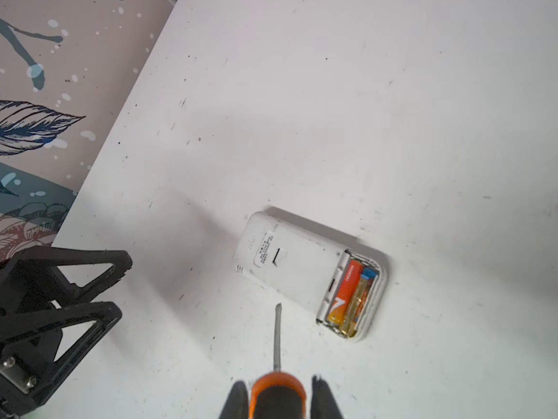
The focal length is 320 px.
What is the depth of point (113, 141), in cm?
60.9
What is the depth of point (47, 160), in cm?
64.0
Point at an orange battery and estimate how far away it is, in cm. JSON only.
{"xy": [354, 269], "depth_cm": 21.6}
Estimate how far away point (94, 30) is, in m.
0.632
